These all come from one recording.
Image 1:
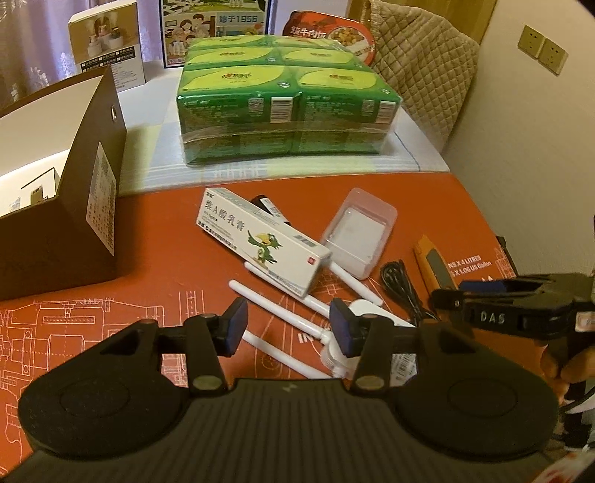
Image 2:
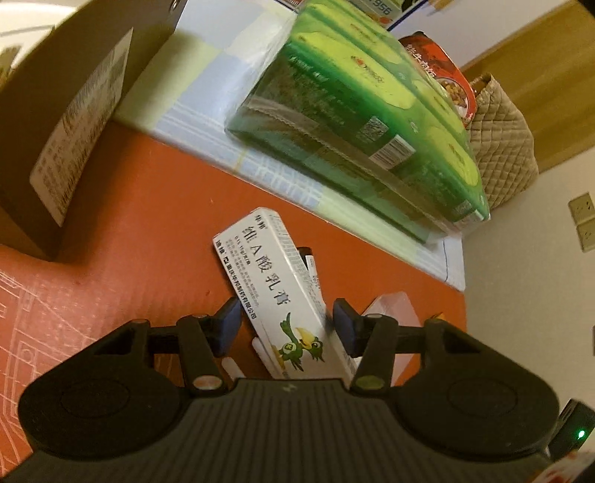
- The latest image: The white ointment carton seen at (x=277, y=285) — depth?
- ~14.7 cm
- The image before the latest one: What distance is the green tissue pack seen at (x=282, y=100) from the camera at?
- ~27.2 cm
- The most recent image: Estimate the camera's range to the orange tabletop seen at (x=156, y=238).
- ~16.0 cm
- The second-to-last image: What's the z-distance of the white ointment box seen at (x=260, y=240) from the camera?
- ~22.9 cm
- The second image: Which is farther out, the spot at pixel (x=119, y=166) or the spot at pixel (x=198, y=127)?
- the spot at pixel (x=198, y=127)
